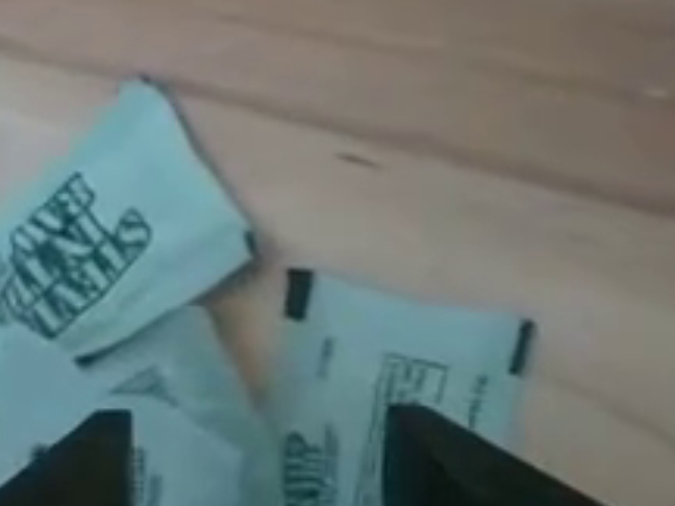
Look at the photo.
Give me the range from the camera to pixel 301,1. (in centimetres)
Around 14.6 centimetres.
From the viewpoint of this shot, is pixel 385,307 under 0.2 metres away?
Yes.
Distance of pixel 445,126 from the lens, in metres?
Around 0.137 metres.
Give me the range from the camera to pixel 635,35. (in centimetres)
Around 13.1 centimetres.
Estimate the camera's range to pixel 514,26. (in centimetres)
Around 13.6 centimetres.
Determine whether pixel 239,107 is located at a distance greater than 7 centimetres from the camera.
Yes.
